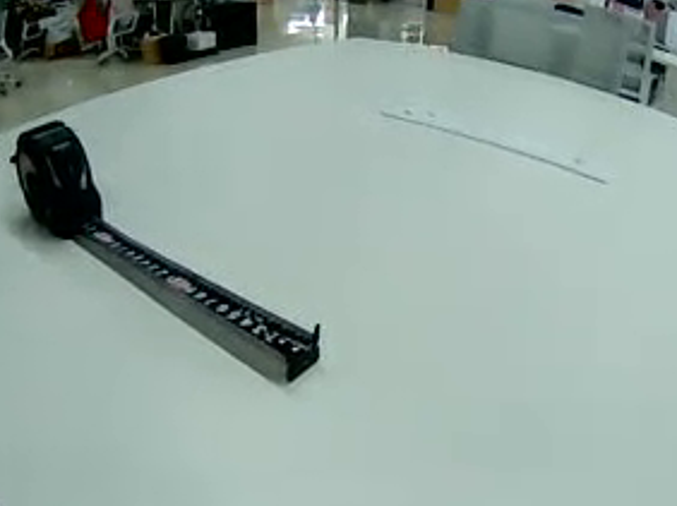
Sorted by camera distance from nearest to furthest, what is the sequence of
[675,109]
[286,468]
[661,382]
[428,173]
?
[286,468], [661,382], [428,173], [675,109]

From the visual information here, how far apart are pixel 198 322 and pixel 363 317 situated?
96 mm

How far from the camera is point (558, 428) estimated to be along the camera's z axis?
22.7 cm

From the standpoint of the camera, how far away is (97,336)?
0.27 metres

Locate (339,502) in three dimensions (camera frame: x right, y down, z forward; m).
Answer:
(0.001, 0.103, 0.192)

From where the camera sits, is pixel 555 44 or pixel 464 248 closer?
pixel 464 248

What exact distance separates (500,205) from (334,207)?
148 mm

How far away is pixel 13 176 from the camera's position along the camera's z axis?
1.584ft

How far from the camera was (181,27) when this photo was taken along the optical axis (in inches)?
179.08

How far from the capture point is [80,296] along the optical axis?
304 millimetres

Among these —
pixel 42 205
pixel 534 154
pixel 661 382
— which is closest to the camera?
pixel 661 382

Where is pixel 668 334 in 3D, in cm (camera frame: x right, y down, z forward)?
(22.7, 5.0, 29.1)

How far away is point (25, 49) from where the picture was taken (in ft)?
15.64

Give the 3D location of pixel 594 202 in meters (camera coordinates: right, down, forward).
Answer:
(0.251, -0.054, 0.454)

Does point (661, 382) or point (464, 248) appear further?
point (464, 248)

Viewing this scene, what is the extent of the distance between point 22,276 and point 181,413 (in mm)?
191

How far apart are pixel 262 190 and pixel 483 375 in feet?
0.84

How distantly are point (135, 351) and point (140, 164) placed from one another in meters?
0.29

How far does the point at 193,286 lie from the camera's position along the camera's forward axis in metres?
0.30

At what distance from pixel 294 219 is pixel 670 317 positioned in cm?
29.5

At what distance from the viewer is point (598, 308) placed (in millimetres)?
313

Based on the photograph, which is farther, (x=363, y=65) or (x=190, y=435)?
(x=363, y=65)

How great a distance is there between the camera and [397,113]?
0.65m
